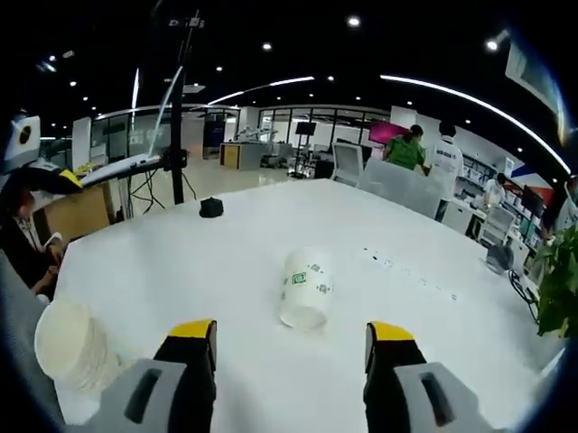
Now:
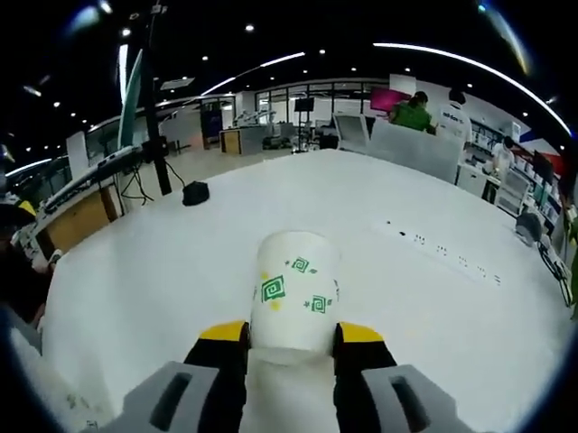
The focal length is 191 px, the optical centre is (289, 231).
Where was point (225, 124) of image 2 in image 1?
[226, 137]
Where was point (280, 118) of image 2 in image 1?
[280, 138]
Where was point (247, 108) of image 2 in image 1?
[251, 124]
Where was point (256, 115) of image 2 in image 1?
[258, 132]
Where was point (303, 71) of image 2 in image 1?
[310, 95]
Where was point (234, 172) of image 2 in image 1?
[242, 192]
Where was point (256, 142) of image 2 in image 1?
[255, 158]
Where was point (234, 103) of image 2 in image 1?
[238, 116]
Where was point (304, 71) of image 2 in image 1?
[310, 95]
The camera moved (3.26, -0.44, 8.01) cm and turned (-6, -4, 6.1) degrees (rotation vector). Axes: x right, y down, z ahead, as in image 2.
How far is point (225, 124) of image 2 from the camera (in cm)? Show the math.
In image 1: (226, 137)
Lens distortion: too large to triangulate
Estimated depth ~ 495.0 cm
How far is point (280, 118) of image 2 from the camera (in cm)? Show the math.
In image 1: (280, 138)
Lens distortion: too large to triangulate
Estimated depth ~ 489.1 cm
